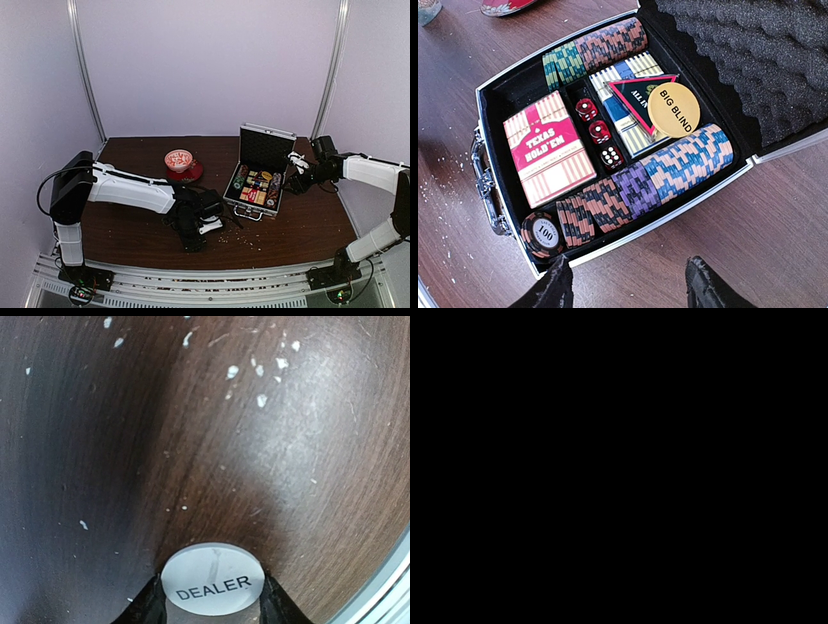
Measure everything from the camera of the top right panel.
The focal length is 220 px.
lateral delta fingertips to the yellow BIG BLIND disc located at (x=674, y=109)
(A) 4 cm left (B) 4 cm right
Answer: B
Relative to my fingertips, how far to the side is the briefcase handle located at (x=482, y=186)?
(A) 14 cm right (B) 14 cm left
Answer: B
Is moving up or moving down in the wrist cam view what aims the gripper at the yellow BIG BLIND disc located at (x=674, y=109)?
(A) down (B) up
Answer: B
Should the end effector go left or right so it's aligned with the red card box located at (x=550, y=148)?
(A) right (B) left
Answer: B
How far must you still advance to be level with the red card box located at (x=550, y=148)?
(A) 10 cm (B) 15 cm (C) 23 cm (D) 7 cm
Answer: A
